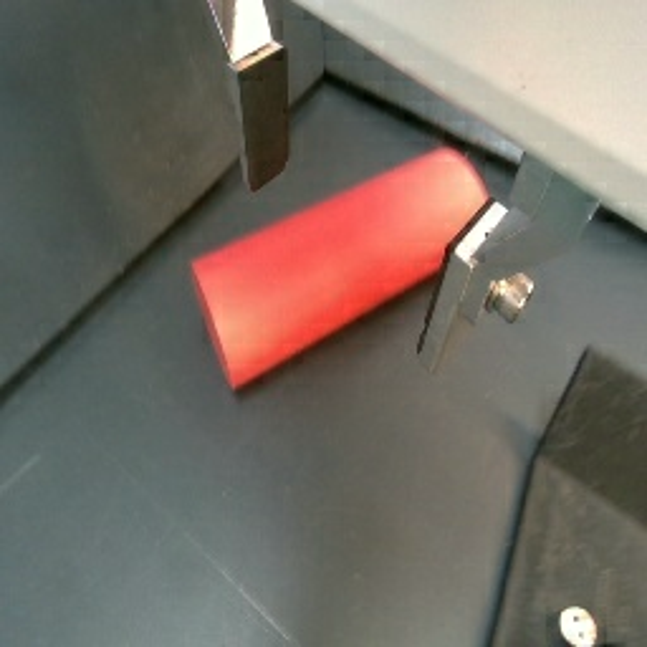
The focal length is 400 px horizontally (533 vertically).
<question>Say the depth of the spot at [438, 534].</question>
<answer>approx. 16 centimeters</answer>
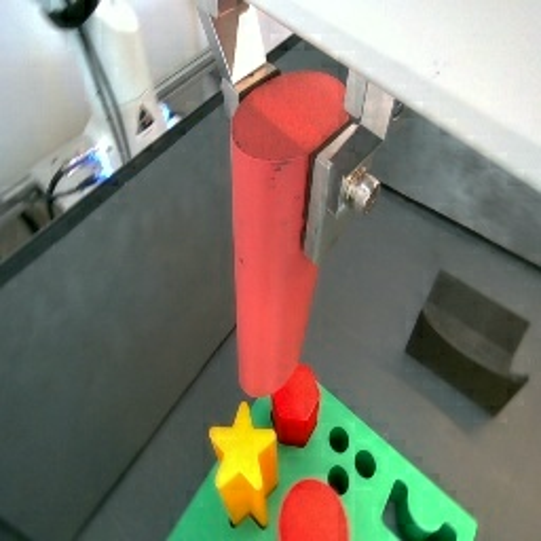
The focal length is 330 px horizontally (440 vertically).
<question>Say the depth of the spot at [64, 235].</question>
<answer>approx. 38 centimeters</answer>
